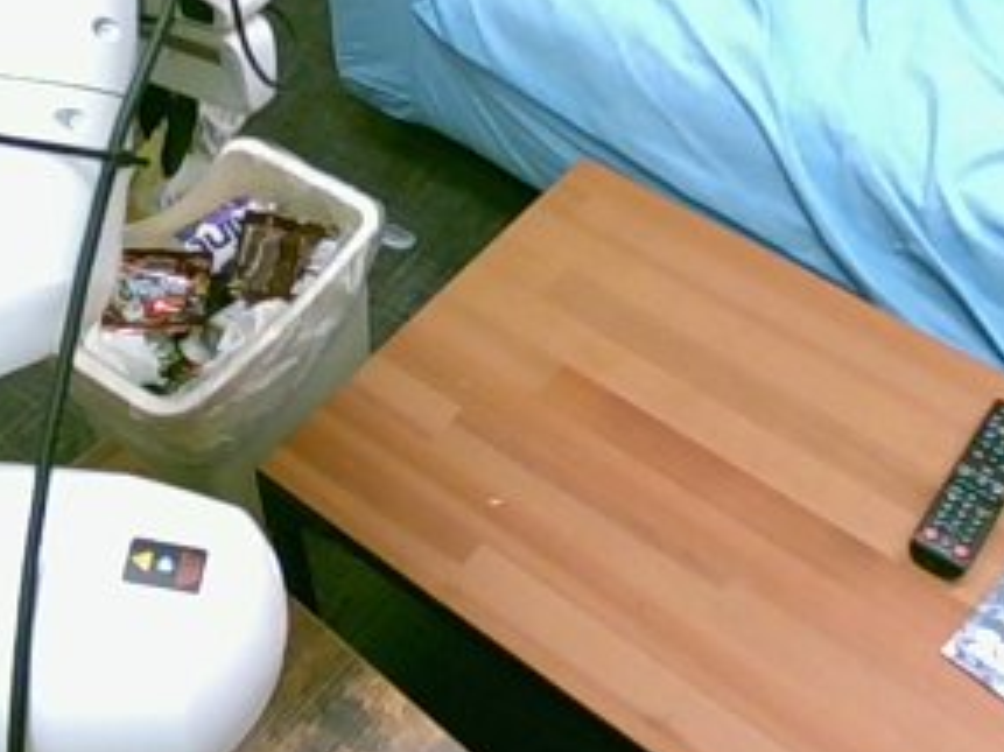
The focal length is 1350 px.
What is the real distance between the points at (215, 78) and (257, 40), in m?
0.050
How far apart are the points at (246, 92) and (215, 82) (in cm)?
3.3
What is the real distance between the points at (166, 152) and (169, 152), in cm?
0.4
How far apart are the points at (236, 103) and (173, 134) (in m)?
0.095
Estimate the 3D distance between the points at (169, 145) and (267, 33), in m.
0.152
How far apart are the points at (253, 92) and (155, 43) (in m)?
0.097
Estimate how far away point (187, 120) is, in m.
1.173
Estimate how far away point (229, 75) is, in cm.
109.5
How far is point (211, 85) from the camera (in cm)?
111.0
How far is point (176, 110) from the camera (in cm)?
115.4
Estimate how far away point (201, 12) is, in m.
1.056
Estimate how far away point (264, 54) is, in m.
1.096
